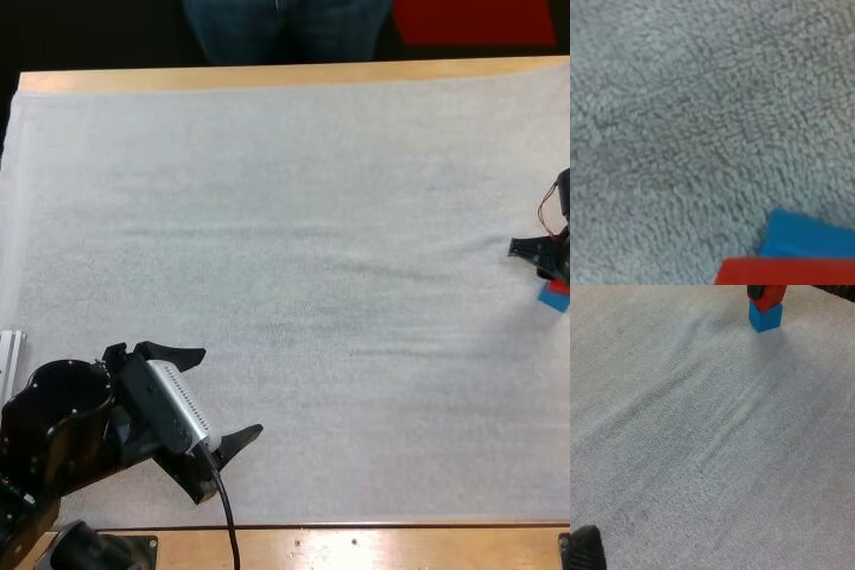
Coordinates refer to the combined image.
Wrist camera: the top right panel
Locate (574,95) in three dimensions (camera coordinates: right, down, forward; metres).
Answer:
(-0.035, -0.012, 0.174)

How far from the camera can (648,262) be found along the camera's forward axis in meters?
0.177

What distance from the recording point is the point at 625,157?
6.88 inches

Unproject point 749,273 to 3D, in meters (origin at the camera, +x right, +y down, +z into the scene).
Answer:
(0.007, 0.024, 0.121)

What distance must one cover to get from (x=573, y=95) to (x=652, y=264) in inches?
1.91

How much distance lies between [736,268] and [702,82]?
0.208 feet

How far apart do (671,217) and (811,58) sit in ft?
0.182

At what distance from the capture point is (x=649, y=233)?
0.578 feet

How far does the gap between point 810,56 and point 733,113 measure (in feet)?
0.081

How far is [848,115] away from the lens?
0.171 metres

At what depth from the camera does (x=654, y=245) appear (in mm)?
176

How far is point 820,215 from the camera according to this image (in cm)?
17.4

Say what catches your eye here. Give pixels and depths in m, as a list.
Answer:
- blue cube [842,245]: 0.162 m

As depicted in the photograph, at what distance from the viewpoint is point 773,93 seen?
172mm

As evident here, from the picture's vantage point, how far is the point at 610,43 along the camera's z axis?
173 millimetres
